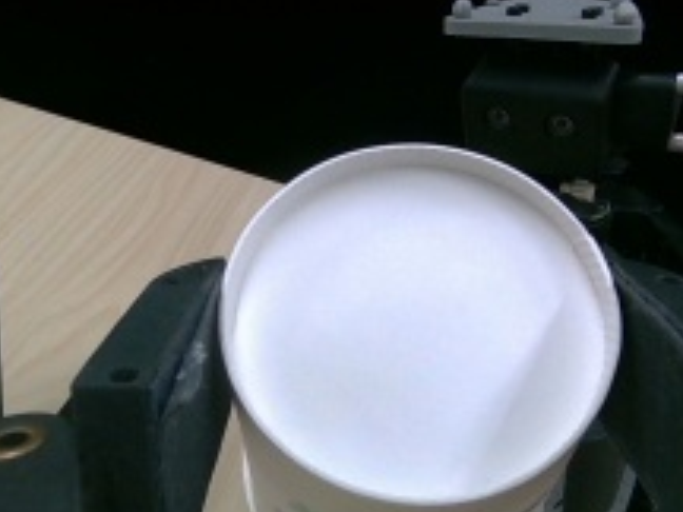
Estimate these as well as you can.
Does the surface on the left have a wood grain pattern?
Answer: Yes, it has a pale wood grain pattern.
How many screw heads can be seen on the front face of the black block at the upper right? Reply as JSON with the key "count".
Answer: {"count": 2}
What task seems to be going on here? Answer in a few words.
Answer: Gripping a white cup
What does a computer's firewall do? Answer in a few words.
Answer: Filters network traffic
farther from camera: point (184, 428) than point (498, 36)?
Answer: No.
